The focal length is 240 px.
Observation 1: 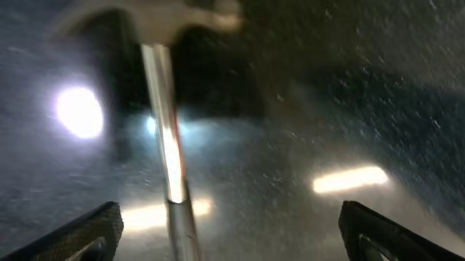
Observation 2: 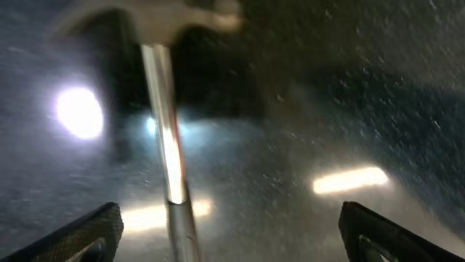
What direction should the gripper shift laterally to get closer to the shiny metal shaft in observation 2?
left
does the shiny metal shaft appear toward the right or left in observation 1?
left
